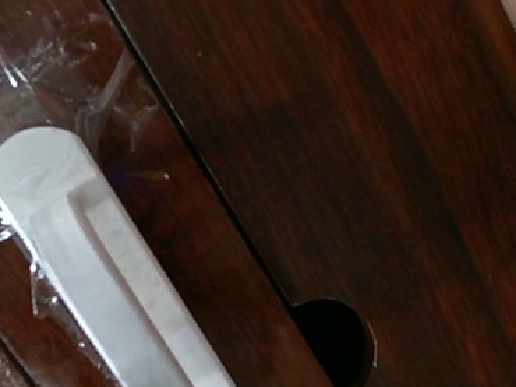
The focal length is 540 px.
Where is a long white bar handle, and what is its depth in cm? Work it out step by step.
Pixel: (102, 287)
Opposite edges: (112, 372), (193, 317)
Apparent span = sqrt((193 - 112)**2 + (372 - 317)**2) = 98 px
Physical span ~ 2.9 cm
Distance = focal length * physical span / apparent span = 540 * 2.9 / 98 = 16.0 cm
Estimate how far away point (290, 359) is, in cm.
19.1
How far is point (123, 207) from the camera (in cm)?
17.0
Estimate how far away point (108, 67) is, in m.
0.16
